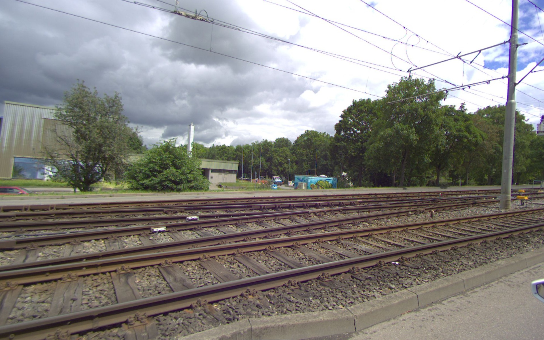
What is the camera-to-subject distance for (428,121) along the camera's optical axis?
25.2 meters

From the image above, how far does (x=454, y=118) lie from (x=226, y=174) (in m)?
39.2

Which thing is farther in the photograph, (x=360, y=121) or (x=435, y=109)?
(x=360, y=121)

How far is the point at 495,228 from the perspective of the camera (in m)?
7.79

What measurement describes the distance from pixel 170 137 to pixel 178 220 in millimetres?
10611

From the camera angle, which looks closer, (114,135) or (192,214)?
(192,214)

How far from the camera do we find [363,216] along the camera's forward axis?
835 centimetres

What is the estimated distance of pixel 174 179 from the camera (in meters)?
15.9

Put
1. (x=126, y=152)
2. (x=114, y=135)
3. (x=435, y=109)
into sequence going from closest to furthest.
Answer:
(x=114, y=135) < (x=126, y=152) < (x=435, y=109)

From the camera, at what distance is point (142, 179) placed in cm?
1484

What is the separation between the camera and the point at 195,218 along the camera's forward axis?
750 cm

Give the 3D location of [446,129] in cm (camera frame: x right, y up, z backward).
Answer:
(1778, 417, -2879)

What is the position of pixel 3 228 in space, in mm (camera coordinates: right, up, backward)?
(-5639, -1136, -5812)

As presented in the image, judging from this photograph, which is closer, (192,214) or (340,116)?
(192,214)

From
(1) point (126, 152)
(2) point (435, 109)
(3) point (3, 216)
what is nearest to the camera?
(3) point (3, 216)

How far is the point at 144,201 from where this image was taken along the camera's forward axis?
33.3 ft

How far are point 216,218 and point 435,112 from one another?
25046 millimetres

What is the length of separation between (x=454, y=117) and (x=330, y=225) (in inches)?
1191

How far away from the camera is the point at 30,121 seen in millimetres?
38552

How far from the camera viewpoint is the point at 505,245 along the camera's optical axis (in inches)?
221

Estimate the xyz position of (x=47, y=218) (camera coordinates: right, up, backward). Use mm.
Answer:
(-5843, -1141, -7193)

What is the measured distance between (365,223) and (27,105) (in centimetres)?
4937

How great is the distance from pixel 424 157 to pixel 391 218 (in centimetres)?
2378
